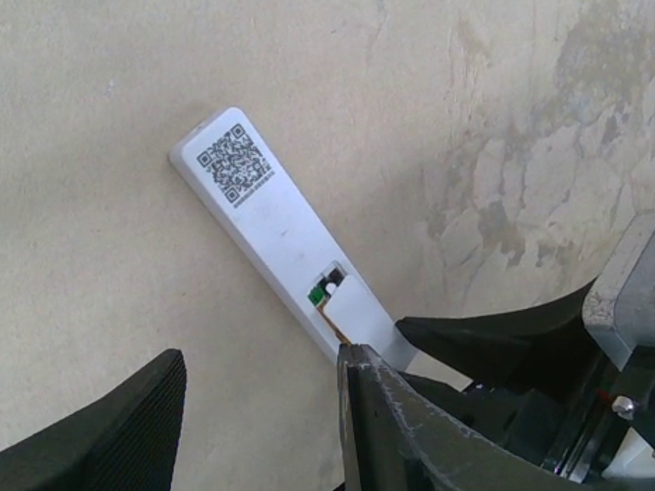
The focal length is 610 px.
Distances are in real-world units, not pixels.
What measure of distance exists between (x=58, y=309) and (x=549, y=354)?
0.199 m

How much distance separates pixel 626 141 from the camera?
0.443m

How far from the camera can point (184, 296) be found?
279 mm

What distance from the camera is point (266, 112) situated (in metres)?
0.292

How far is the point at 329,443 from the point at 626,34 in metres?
0.345

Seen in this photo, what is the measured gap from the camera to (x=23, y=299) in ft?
0.796

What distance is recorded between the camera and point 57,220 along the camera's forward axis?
0.810 ft

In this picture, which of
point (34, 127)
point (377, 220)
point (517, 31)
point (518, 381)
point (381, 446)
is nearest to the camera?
point (381, 446)

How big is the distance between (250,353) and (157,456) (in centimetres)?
19.6

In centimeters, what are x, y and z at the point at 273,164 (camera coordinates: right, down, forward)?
(-2.5, -3.6, 27.3)

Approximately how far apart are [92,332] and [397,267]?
167 millimetres

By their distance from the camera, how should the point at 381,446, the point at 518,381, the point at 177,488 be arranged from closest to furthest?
1. the point at 381,446
2. the point at 518,381
3. the point at 177,488

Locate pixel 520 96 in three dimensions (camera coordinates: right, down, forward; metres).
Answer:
(0.119, -0.092, 0.382)

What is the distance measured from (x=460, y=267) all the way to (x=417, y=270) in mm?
34

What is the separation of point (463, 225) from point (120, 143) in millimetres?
205

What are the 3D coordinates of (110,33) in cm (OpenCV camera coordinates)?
(-9.1, -8.9, 25.2)

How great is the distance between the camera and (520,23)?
0.377m

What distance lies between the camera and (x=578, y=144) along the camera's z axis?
0.416 metres

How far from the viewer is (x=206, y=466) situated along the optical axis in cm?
29.3

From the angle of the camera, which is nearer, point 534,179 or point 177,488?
point 177,488

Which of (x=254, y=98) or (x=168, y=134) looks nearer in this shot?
(x=168, y=134)

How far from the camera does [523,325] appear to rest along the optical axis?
0.244 metres
